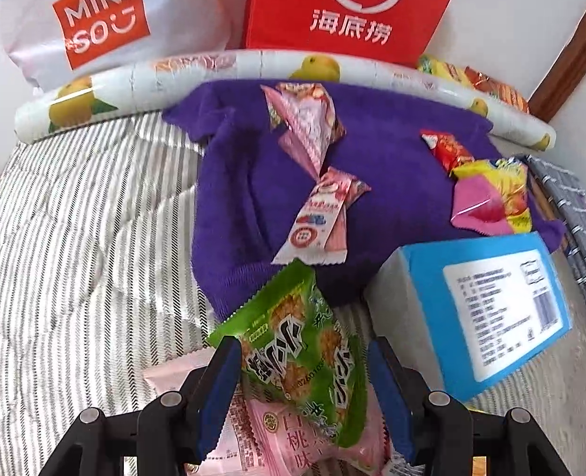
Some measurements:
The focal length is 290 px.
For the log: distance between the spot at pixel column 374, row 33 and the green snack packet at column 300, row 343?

About 34.2 cm.

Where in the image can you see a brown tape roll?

No brown tape roll visible.

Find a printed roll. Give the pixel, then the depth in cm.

column 262, row 68, 24.4 cm

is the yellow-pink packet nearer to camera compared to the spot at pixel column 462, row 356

No.

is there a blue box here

Yes.

